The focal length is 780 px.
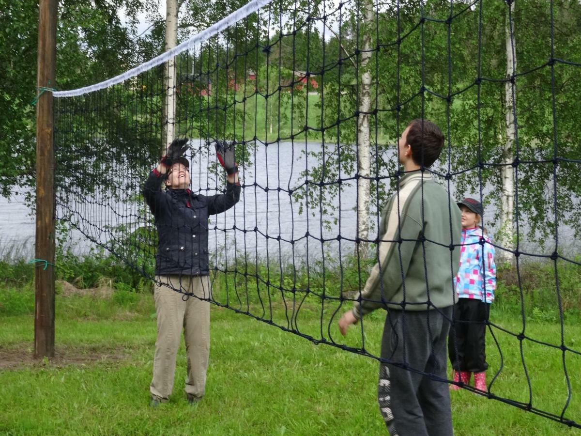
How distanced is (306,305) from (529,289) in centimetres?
298

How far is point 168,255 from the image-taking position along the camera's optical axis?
199 inches

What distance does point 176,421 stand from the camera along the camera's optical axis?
485 centimetres

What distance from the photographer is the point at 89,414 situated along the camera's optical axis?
499cm

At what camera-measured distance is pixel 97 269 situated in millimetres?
13156

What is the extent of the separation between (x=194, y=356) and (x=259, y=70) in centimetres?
901

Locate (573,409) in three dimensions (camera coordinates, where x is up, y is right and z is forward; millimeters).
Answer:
(-1194, 1767, 4891)

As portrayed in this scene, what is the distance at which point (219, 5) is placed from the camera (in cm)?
1419

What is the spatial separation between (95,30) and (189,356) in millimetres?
9661

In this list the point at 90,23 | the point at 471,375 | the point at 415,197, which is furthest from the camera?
the point at 90,23

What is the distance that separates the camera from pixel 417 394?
11.4 ft

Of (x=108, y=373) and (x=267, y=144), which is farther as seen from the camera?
(x=108, y=373)

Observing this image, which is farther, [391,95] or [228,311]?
[391,95]

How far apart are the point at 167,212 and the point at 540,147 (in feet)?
34.4

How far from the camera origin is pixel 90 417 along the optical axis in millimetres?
4930

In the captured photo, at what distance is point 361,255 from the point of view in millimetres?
13367

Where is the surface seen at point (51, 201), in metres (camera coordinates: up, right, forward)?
(0.14, -2.04, 6.67)

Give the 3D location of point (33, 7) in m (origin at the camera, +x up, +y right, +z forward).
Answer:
(2.89, -3.54, 10.76)

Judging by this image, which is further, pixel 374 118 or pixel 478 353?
pixel 374 118

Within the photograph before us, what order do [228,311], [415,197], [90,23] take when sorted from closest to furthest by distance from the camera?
1. [415,197]
2. [228,311]
3. [90,23]

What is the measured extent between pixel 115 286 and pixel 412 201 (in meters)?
9.23

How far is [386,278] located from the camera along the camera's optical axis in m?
3.29

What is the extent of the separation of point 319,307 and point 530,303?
8.75ft
